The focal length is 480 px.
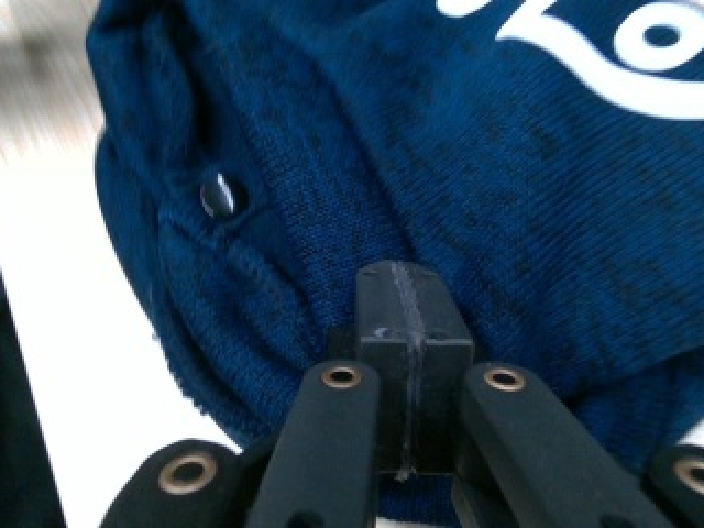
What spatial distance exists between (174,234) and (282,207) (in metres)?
0.042

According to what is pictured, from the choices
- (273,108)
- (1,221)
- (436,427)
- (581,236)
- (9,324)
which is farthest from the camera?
(9,324)

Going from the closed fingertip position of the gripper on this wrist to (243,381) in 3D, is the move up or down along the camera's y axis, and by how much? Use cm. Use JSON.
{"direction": "down", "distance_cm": 2.1}

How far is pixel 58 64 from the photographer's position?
234 millimetres

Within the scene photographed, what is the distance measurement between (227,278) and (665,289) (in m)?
0.110

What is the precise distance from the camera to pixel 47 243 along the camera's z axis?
18.2cm

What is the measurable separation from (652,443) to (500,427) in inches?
2.37

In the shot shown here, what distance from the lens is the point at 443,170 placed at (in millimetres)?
134

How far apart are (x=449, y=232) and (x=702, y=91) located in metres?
0.083

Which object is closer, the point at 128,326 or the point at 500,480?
the point at 500,480

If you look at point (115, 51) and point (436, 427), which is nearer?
point (436, 427)

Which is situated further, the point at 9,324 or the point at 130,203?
the point at 9,324

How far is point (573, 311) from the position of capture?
0.352 ft

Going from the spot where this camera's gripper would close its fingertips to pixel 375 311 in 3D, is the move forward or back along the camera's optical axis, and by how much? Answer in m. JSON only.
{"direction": "back", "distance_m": 0.024}

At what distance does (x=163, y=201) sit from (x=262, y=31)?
0.072 meters

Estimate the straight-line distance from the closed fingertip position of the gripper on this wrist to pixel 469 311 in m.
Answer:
0.022

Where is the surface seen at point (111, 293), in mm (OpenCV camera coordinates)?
(-86, 11, 168)

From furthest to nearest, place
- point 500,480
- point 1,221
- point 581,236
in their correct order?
point 1,221 → point 581,236 → point 500,480

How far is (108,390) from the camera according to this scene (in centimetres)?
15.0

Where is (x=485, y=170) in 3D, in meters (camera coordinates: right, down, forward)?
(0.035, -0.025, 0.127)

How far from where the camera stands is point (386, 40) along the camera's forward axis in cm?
16.6

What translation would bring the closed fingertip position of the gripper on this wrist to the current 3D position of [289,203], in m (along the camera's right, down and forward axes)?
(-0.025, -0.026, 0.022)

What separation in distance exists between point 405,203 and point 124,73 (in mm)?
119

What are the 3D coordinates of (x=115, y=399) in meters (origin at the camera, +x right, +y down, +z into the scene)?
(-0.074, 0.042, 0.148)

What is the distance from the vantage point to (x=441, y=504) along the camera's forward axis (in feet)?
0.321

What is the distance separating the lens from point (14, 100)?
0.224 metres

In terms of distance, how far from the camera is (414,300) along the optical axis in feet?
0.306
